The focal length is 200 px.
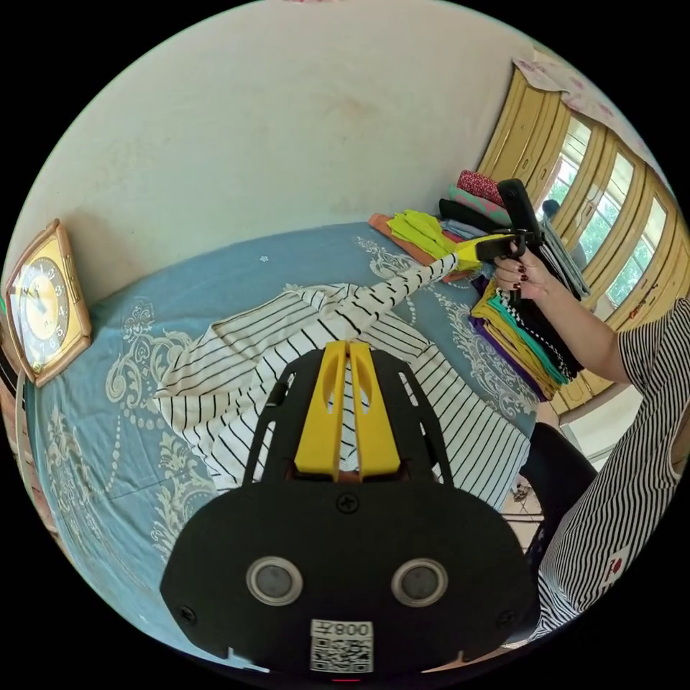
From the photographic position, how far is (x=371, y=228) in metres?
0.83

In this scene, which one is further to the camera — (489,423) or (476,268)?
(476,268)

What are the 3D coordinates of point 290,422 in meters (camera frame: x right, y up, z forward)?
(-0.023, -0.027, 0.075)

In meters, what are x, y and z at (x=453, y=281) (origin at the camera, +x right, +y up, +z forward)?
(0.427, 0.287, 0.724)

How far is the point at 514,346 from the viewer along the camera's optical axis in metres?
0.52

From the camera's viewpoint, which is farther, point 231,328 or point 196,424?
point 231,328

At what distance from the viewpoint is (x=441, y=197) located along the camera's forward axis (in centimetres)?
102.8

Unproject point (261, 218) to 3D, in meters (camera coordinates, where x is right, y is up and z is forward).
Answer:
(-0.299, 0.463, 0.576)

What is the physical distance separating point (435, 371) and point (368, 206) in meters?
0.83

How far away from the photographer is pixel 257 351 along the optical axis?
15.18 inches

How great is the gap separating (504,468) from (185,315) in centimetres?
83.1

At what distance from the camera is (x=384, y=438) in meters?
0.07

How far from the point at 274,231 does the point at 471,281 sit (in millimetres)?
839

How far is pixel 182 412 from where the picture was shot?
27.6cm

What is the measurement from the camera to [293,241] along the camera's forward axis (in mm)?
623

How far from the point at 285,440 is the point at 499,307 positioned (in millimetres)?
711

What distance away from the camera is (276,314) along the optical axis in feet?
1.44

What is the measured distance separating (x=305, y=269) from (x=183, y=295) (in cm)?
35.1

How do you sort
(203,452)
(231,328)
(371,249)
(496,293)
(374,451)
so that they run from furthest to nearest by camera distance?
(371,249), (496,293), (231,328), (203,452), (374,451)

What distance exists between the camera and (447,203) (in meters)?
0.88

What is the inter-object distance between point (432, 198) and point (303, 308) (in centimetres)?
120.9

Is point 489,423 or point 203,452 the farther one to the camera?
point 489,423

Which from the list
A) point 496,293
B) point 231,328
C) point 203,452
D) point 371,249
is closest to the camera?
point 203,452
